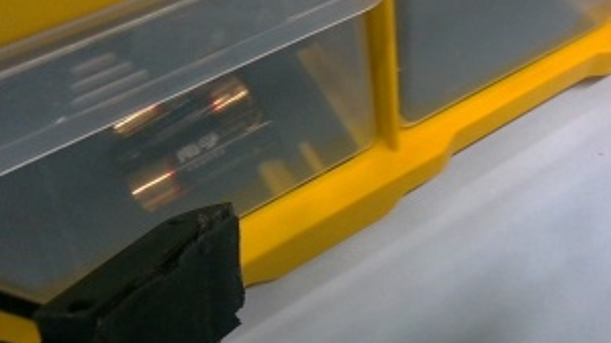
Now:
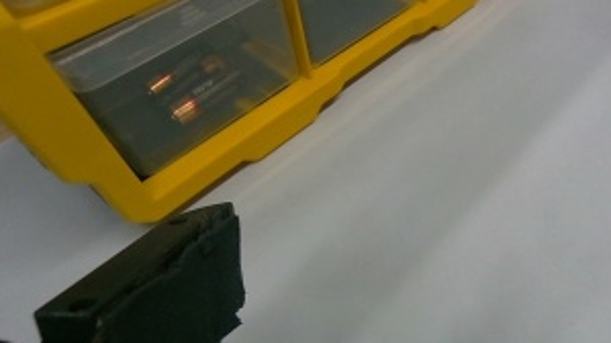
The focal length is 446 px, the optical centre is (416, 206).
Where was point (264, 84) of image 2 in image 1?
[307, 160]
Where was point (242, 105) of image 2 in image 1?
[259, 193]
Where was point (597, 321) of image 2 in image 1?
out of view
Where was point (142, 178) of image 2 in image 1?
hidden
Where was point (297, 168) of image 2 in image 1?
[337, 309]
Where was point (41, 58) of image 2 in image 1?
out of view
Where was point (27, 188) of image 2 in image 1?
out of view
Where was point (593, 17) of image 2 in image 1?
out of view
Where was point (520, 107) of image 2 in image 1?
out of view
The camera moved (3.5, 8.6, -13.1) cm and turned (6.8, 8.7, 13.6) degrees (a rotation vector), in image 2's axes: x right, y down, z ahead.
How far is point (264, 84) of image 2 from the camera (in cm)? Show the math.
Match in image 1: (307, 160)
Lens distortion: small
With the camera's turn undone = (307, 160) rotated by (-6.8, -8.7, -13.6) degrees = (231, 248)
Parallax in y = 248 - 84 = 164 px
Pixels from centre = 248 - 206 = 42 px
Depth = (focal length * move down - pixels from centre * move ahead) / parallax = (446 * 8.6 - 42 * (-13.1)) / 164 = (3835.6 - (-550.2)) / 164 = 4385.8 / 164 = 26.7 cm
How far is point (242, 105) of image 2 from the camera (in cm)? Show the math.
Match in image 1: (259, 193)
Lens distortion: small
With the camera's turn undone = (259, 193) rotated by (-6.8, -8.7, -13.6) degrees = (185, 295)
Parallax in y = 295 - 105 = 190 px
Pixels from centre = 295 - 206 = 89 px
Depth = (focal length * move down - pixels from centre * move ahead) / parallax = (446 * 8.6 - 89 * (-13.1)) / 190 = (3835.6 - (-1165.9)) / 190 = 5001.5 / 190 = 26.3 cm
